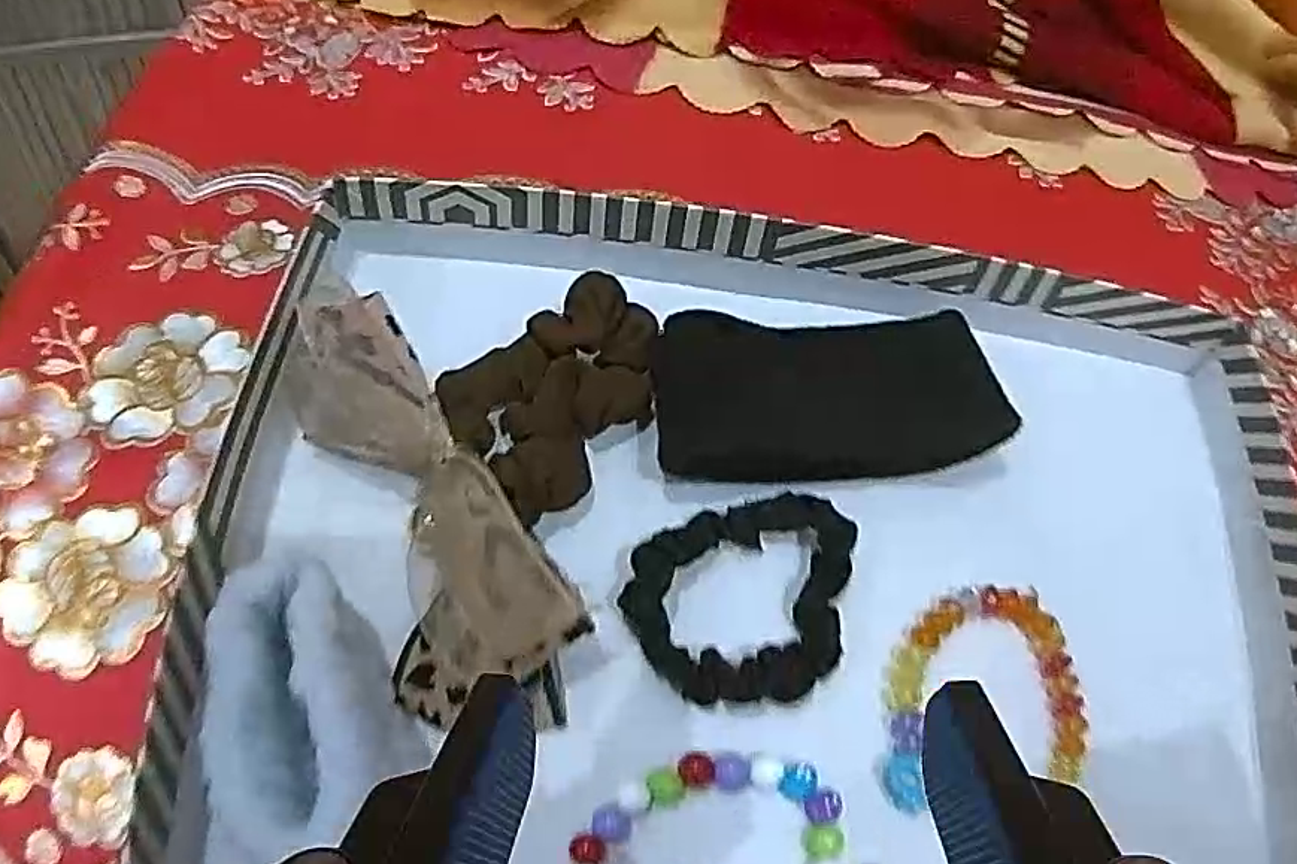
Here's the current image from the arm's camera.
Does a push to the left in the image carry the black headband toward or away from the brown scrunchie @ (x=560, y=403)? Return JSON.
Answer:
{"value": "toward"}
If the black headband drifted to the right in the image and the brown scrunchie @ (x=560, y=403) didn't move, would the two get closer horizontally? Return JSON.
Answer:
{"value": "no"}
